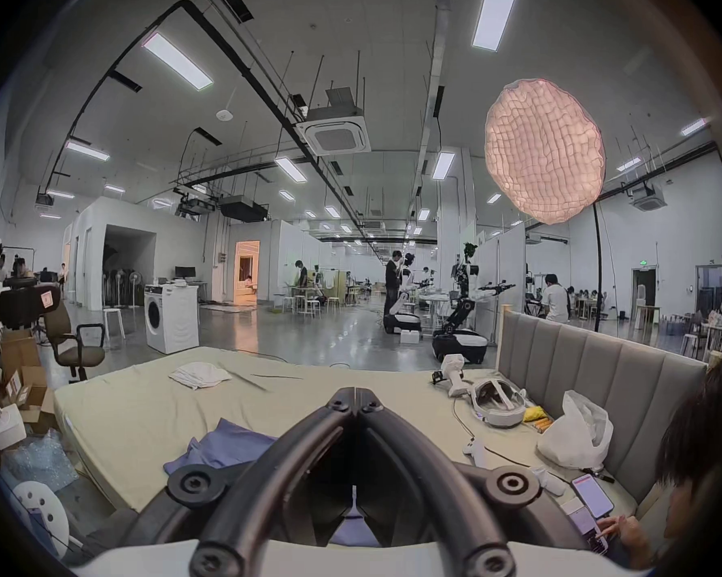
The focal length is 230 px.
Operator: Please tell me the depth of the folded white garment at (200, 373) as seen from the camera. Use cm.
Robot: 86.2
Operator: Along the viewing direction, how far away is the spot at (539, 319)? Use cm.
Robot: 81.3
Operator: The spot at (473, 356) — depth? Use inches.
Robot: 100.1
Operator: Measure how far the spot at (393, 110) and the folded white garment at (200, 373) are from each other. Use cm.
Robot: 622.2
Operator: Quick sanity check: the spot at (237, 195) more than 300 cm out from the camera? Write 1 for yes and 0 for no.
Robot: 1
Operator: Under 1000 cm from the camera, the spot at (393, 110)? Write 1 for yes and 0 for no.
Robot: 1
